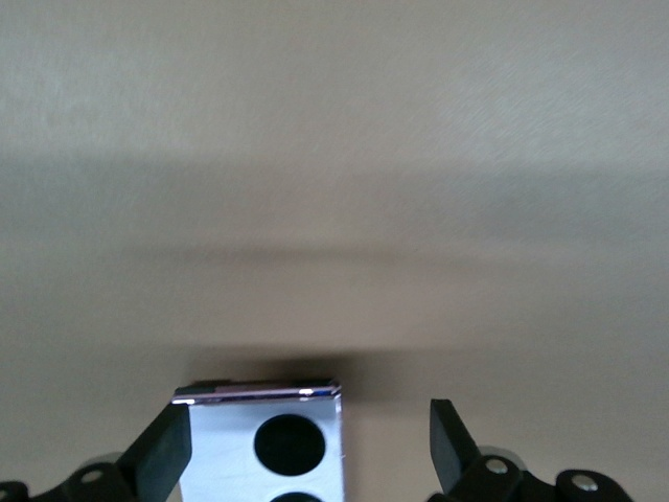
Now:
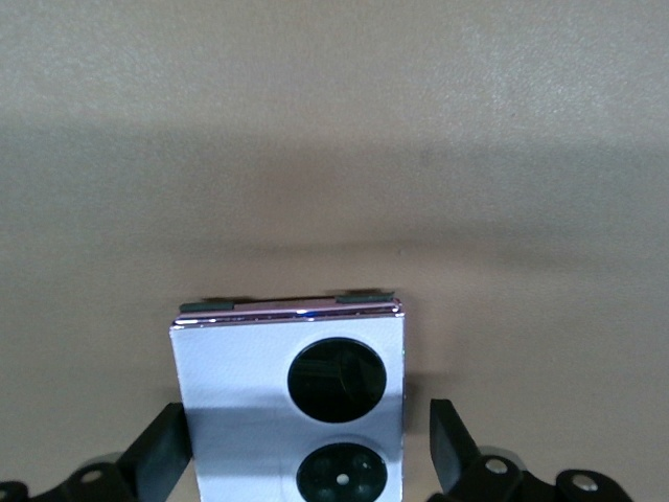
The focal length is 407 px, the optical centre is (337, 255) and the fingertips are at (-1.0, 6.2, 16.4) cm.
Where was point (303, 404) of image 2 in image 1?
[266, 459]
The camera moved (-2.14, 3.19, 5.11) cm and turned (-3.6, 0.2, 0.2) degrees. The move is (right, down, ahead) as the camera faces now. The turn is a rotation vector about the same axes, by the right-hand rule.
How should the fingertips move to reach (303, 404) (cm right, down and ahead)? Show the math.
Same point in image 1: (266, 459)
Lens distortion: small
Without the rotation = (266, 459) rotated by (3.6, -0.2, -0.2) degrees = (267, 428)
Parallax in x = 267 - 303 = -36 px
Pixels from centre = 267 - 337 = -70 px
Depth = (focal length * move right - pixels from centre * move ahead) / parallax = (407 * (-2.14) - (-70) * 5.11) / (-36) = (-870.98 - (-357.7)) / (-36) = -513.28 / (-36) = 14.3 cm
Right of the camera = (x - centre x) * depth / focal length = (303 - 337) * 14.3 / 407 = -1.2 cm
Down from the camera = (y - centre y) * depth / focal length = (404 - 255) * 14.3 / 407 = 5.2 cm
From the fingertips = (right, down, depth) - fingertips = (-1.2, 5.2, 14.3) - (-1.0, 6.2, 16.4) = (-0.2, -1.0, -2.1) cm
Is that point where the fingertips would close? maybe
